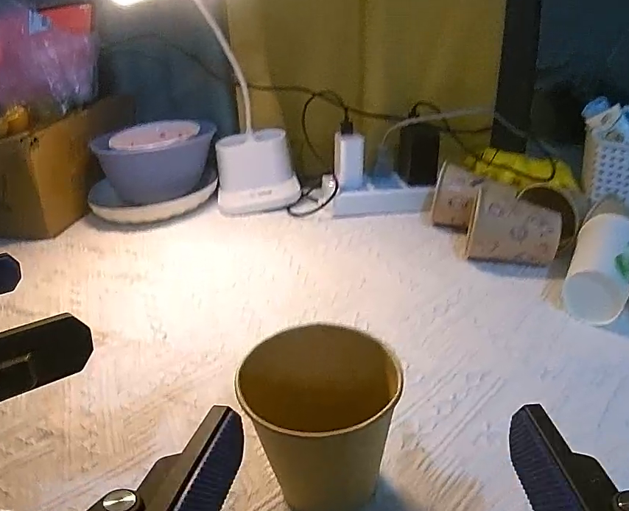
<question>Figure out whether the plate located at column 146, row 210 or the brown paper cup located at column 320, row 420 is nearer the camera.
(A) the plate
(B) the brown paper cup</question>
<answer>(B) the brown paper cup</answer>
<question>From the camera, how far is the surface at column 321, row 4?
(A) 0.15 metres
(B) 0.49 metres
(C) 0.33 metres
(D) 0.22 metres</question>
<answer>(B) 0.49 metres</answer>
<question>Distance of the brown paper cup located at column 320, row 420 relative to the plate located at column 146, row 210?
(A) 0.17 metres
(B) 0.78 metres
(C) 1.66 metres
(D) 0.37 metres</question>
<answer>(D) 0.37 metres</answer>
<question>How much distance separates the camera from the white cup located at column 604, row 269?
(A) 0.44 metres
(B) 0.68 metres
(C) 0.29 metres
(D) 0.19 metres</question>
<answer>(C) 0.29 metres</answer>
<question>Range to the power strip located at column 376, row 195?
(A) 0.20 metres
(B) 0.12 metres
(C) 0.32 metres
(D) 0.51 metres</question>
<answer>(D) 0.51 metres</answer>
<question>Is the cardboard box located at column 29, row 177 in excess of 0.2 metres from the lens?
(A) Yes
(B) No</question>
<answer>(A) Yes</answer>
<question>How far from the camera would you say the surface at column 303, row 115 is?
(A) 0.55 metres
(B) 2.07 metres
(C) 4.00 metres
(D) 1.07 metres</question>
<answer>(A) 0.55 metres</answer>
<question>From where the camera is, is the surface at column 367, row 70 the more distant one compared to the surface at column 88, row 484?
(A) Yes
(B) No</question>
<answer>(A) Yes</answer>
